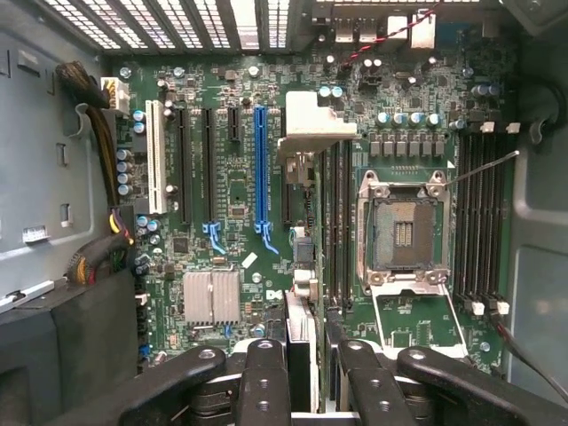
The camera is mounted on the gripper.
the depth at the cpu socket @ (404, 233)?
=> roughly 28.5 cm
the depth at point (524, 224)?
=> roughly 27.6 cm
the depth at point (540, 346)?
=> roughly 26.0 cm
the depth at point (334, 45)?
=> roughly 26.4 cm
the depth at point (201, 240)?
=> roughly 28.4 cm
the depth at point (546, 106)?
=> roughly 25.4 cm
